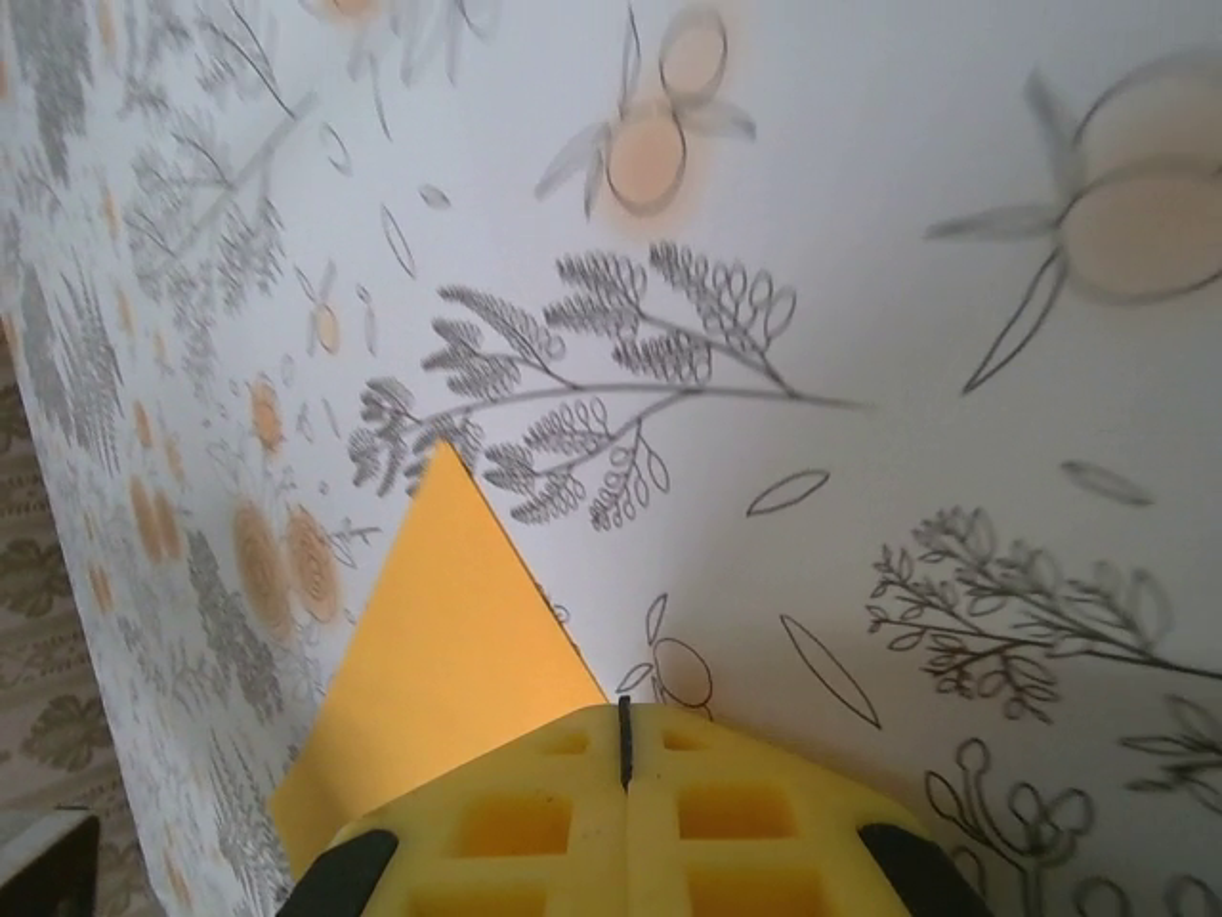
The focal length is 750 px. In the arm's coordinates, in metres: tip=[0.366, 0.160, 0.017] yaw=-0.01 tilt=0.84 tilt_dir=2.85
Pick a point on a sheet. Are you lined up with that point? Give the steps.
Sheet: pixel (440, 650)
Going straight down, the gripper lands at: (660, 722)
Offset right in the picture ≈ -0.056 m
Offset up in the picture ≈ -0.011 m (measured parallel to the ground, though from here the point appears above the landing spot)
Picture right, in the arm's axes = (cos(yaw), sin(yaw)) = (cos(-0.01), sin(-0.01)) = (1.000, -0.010)
Picture up, in the arm's axes = (-sin(yaw), cos(yaw)) = (0.010, 1.000)
Move = offset right × picture right + offset up × picture up = -0.056 × (1.000, -0.010) + (-0.011) × (0.010, 1.000) = (-0.056, -0.010) m
New position = tip + move = (0.366, 0.160) + (-0.056, -0.010) = (0.310, 0.150) m
Distance to move = √((-0.056)² + (-0.010)²) = 0.057 m
Lined up (within 0.02 m)? 0.057 ≥ 0.02, so no
